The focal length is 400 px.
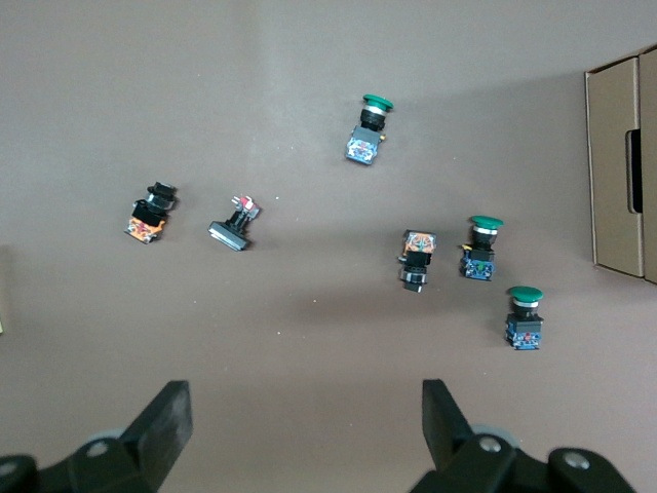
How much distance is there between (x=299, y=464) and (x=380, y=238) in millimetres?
354

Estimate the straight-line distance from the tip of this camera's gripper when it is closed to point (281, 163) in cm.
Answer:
38.2

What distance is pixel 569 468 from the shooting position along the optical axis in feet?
0.304

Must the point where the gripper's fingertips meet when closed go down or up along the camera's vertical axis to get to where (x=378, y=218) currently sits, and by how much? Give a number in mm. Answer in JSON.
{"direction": "up", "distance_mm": 98}

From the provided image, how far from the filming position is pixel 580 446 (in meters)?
0.560

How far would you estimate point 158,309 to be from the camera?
542mm

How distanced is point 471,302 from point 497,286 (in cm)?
4.0

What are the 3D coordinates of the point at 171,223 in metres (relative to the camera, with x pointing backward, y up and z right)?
(-0.521, 0.032, -0.209)

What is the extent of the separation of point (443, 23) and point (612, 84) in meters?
0.200

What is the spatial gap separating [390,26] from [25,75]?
0.458 m

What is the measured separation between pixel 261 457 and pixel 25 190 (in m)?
0.491

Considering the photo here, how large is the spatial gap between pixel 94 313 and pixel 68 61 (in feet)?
1.078

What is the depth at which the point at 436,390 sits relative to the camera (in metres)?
0.136

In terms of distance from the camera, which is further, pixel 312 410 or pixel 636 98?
pixel 312 410

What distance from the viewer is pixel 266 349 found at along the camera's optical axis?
0.549 meters

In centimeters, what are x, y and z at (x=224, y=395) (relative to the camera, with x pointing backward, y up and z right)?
(-56.3, -21.0, -15.2)

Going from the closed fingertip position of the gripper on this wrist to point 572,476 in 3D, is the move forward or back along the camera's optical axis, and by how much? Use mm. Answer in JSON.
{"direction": "back", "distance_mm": 74}

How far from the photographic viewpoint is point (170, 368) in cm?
55.7

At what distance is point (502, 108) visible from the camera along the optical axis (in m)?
0.485

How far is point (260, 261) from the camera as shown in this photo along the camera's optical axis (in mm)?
527

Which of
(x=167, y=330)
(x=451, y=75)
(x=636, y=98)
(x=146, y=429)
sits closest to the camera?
(x=146, y=429)

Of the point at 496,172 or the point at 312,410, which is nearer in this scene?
the point at 496,172

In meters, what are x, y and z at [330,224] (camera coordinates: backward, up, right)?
(-0.516, 0.031, -0.001)

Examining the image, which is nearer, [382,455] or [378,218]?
[378,218]

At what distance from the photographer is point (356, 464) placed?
577mm

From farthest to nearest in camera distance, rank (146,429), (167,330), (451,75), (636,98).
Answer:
(167,330), (451,75), (636,98), (146,429)

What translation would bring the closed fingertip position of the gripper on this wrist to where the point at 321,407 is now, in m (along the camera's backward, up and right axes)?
(-0.398, -0.166, -0.002)
